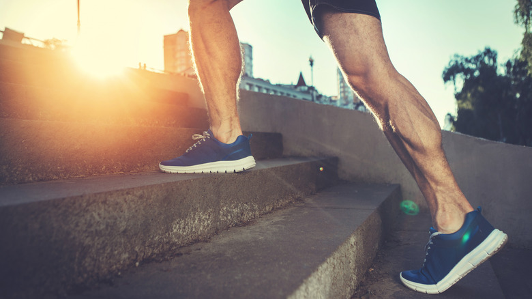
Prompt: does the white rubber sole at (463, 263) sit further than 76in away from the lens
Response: no

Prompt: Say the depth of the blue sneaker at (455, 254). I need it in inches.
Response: Around 39.4in.

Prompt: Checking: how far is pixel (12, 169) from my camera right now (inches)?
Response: It's 37.2in away.

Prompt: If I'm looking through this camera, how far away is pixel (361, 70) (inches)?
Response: Around 42.8in.

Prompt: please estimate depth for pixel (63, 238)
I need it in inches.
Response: Maybe 27.6in.

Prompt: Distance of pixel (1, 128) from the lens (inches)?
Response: Around 37.2in.

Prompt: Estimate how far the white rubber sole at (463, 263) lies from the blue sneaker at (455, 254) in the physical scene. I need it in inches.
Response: 1.1in or so.

